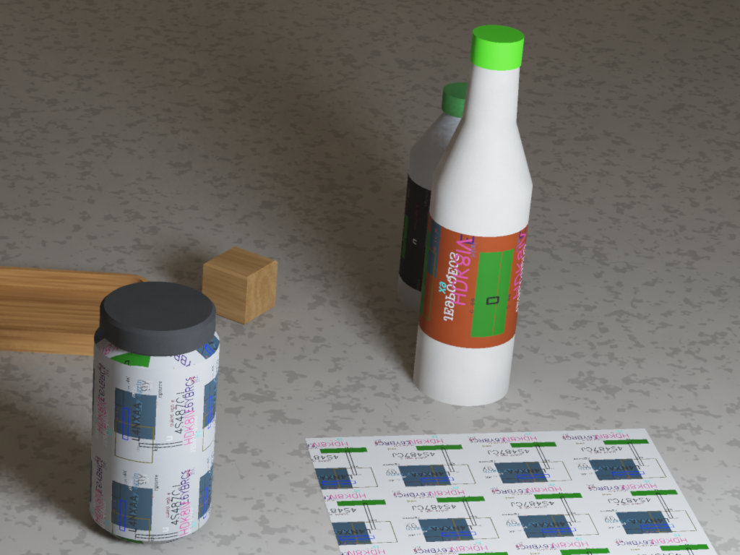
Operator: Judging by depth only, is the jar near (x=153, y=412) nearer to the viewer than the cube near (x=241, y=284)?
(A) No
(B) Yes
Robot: (B) Yes
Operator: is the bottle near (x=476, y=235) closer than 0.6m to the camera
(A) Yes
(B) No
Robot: (B) No
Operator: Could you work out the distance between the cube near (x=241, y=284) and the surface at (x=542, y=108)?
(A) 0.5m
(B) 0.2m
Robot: (A) 0.5m
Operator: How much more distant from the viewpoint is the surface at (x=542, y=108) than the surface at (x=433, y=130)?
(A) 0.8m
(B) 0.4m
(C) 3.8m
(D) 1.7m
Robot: (B) 0.4m
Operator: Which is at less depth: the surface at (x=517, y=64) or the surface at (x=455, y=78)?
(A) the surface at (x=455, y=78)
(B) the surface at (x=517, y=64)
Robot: (B) the surface at (x=517, y=64)
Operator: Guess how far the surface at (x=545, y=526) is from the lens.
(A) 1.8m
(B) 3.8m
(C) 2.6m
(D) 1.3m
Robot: (D) 1.3m
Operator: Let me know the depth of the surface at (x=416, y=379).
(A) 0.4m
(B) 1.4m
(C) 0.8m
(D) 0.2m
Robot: (B) 1.4m
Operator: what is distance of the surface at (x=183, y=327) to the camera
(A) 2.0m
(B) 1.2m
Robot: (B) 1.2m
